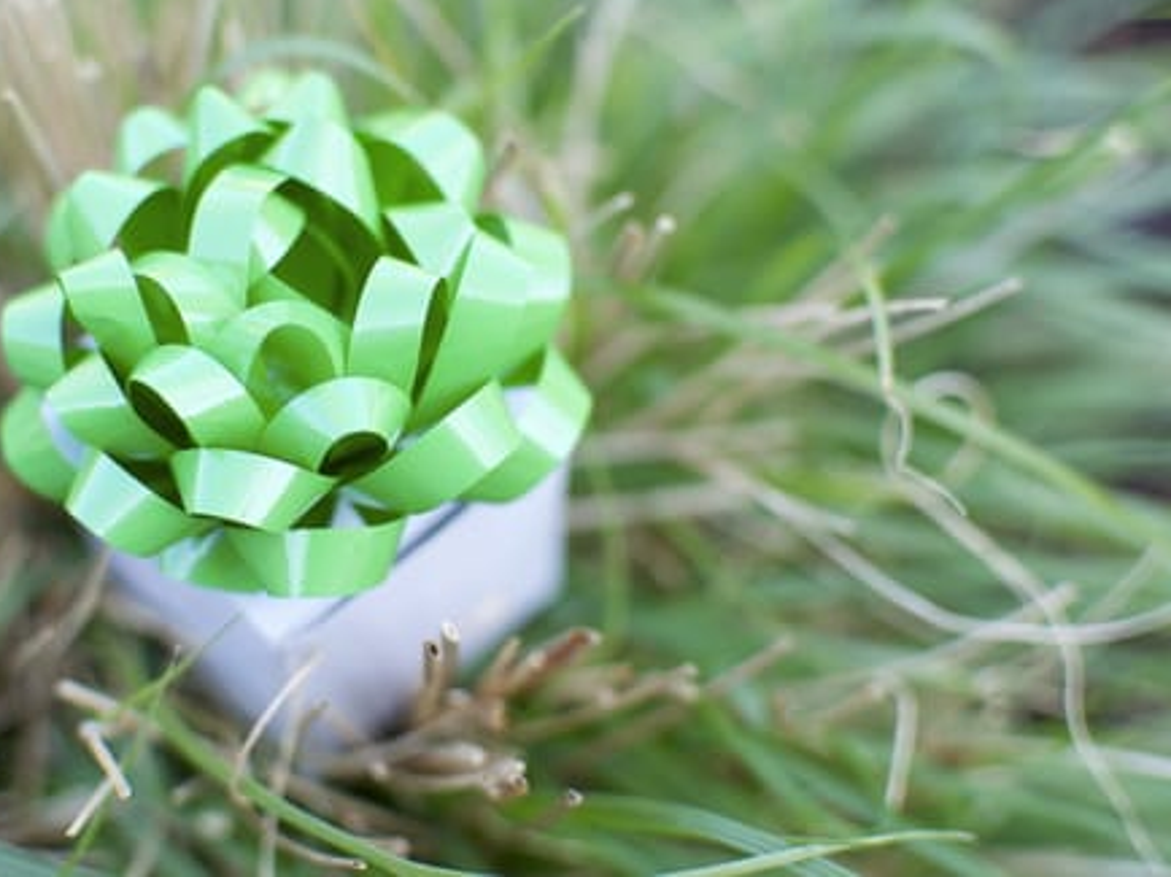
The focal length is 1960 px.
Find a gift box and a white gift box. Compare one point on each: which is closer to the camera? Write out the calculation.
Gift box: at (303, 392), depth ≈ 23.9 cm
White gift box: at (370, 624), depth ≈ 27.3 cm
Depths: 23.9 < 27.3
Closer: gift box
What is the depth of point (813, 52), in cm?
36.6
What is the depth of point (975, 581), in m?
0.342
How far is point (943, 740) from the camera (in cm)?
31.7
